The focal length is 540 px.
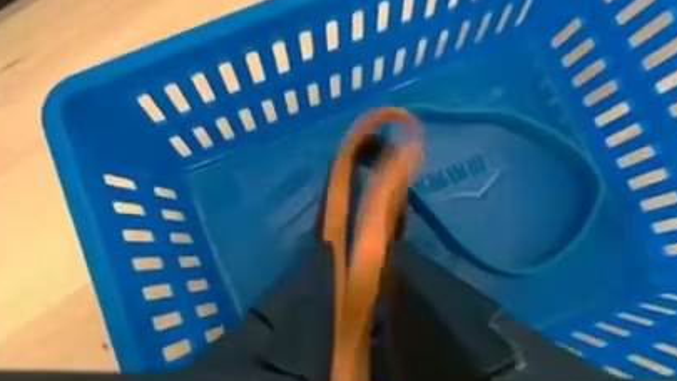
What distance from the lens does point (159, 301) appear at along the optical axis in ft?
0.405

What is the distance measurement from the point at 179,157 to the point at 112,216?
0.042 m

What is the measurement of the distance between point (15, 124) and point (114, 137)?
0.068m

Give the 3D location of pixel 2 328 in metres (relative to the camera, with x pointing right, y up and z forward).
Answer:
(-0.103, -0.042, 0.160)

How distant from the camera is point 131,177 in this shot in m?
0.136

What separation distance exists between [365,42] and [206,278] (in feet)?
0.264

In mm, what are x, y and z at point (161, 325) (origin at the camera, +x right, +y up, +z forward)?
(-42, -31, 125)

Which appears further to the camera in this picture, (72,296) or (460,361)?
(72,296)

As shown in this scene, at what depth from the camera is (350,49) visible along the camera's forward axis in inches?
5.72

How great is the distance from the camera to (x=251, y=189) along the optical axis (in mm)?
167

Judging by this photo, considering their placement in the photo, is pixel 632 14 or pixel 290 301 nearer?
pixel 290 301

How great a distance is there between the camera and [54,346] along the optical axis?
0.159 m

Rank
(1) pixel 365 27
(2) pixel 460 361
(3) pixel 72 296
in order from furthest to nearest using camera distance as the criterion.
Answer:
(3) pixel 72 296 > (1) pixel 365 27 > (2) pixel 460 361

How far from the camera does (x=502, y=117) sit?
6.81 inches

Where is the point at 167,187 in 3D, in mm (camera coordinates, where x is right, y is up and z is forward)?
(-50, 1, 156)

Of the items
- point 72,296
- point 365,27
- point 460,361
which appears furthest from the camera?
point 72,296

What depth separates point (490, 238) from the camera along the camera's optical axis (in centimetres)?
16.7

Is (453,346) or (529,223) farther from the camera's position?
(529,223)

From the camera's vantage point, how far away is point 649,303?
0.159 m

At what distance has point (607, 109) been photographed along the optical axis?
163 mm

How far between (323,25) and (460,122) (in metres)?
0.063

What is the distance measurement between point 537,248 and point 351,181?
6.7 centimetres

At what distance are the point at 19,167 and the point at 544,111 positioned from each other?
170 millimetres
